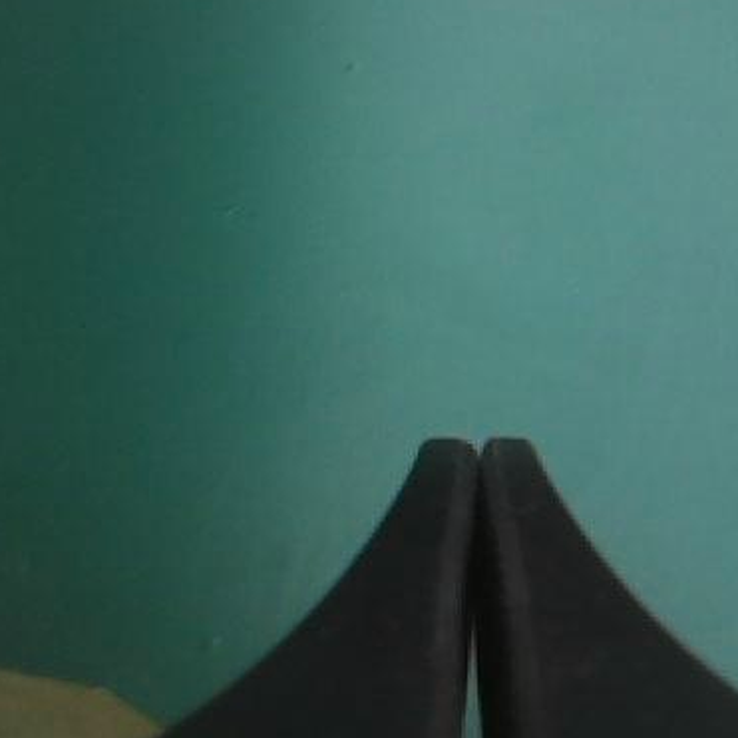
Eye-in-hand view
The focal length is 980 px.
* **the teal-green cover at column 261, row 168 distance along gripper axis:** 30.2 centimetres.
* **the teal-green cover left/right of gripper:** Left.
